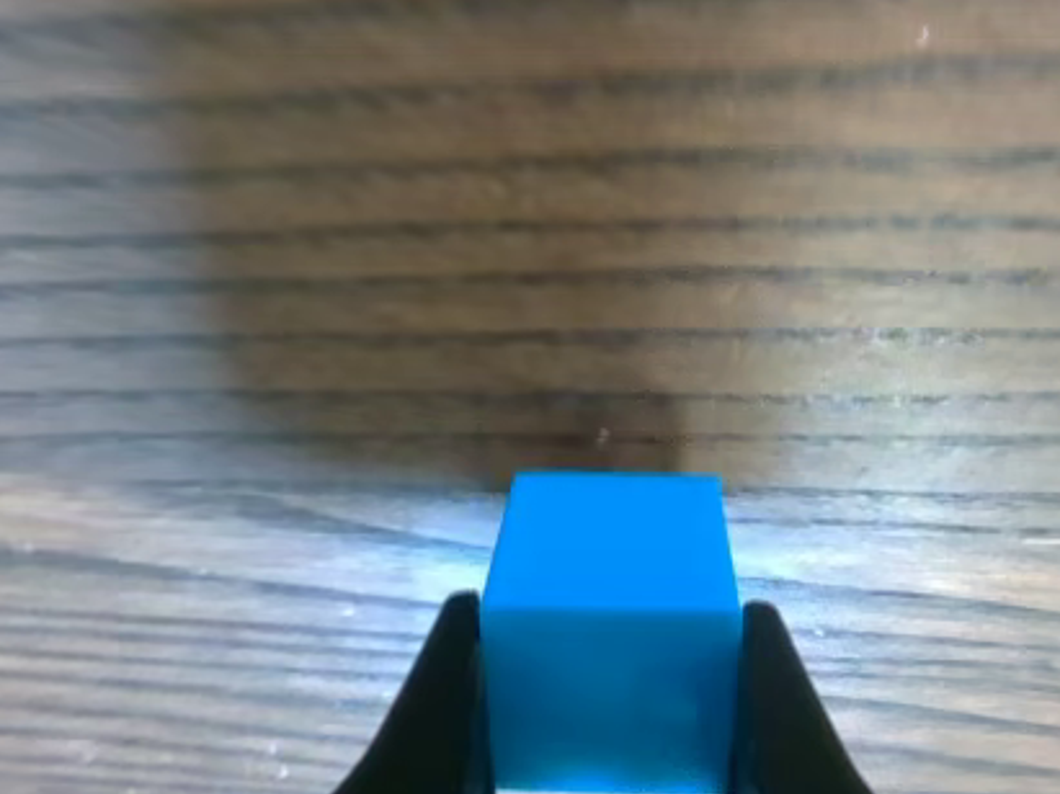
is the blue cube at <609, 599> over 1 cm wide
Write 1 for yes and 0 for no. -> 1
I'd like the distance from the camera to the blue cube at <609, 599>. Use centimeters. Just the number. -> 8
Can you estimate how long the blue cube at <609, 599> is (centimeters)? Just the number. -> 4
